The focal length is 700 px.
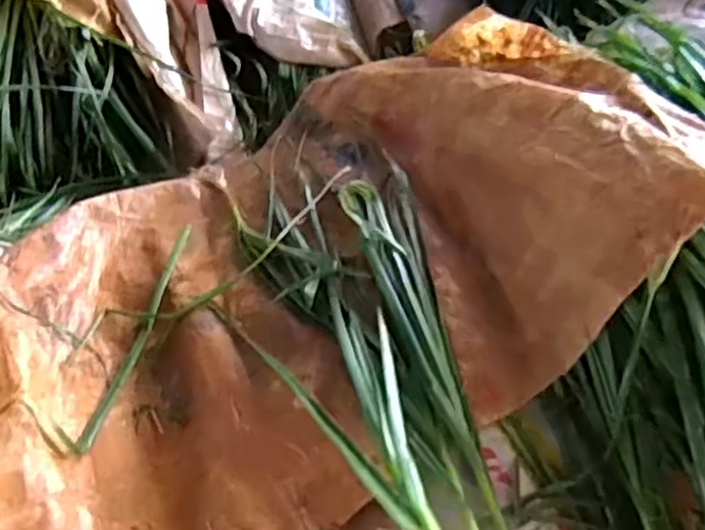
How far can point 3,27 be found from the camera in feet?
3.121

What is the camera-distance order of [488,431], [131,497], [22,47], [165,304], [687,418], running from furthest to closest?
[22,47] → [165,304] → [131,497] → [488,431] → [687,418]

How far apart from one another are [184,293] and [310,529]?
0.283m

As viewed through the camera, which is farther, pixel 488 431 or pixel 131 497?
pixel 131 497

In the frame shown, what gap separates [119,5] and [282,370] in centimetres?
65.9

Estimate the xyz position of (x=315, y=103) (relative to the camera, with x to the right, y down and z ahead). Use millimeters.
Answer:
(-47, -208, 881)

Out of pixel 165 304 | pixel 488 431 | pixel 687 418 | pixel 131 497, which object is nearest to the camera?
pixel 687 418

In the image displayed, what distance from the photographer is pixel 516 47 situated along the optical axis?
0.736m

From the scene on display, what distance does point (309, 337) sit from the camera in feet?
2.173

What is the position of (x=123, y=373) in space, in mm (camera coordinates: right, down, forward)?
(-227, 106, 703)

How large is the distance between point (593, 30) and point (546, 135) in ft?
0.787

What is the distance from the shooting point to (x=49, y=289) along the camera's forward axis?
0.739 metres

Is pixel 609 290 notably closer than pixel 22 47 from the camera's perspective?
Yes

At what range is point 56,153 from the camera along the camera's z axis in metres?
0.967

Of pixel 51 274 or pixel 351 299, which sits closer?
pixel 351 299

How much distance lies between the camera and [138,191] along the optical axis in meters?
0.865

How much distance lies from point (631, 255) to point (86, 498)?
50.4 cm

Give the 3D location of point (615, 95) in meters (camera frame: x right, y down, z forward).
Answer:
(0.250, -0.161, 0.650)

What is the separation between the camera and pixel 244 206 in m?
0.814

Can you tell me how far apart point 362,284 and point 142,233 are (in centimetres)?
32.0

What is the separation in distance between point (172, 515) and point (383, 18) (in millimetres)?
752

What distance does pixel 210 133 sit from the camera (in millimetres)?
967

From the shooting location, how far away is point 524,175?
25.08 inches
